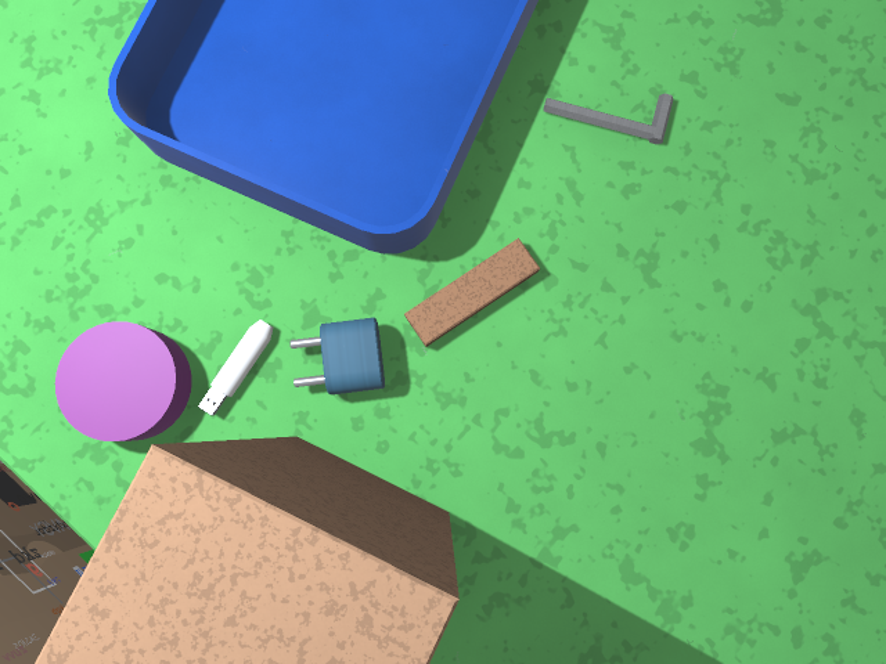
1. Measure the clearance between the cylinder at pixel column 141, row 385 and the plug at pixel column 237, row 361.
0.8 cm
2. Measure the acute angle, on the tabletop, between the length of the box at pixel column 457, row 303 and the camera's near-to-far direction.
54°
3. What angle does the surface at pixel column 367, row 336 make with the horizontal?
2°
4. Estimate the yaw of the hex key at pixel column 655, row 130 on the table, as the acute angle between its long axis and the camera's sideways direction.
16°
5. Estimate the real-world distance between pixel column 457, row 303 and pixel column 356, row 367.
6.0 cm
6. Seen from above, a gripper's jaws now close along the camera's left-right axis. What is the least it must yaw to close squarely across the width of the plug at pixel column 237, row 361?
30°
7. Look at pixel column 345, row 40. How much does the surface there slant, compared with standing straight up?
90°
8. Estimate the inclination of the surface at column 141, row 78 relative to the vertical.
0°
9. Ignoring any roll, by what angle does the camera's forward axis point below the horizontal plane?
82°
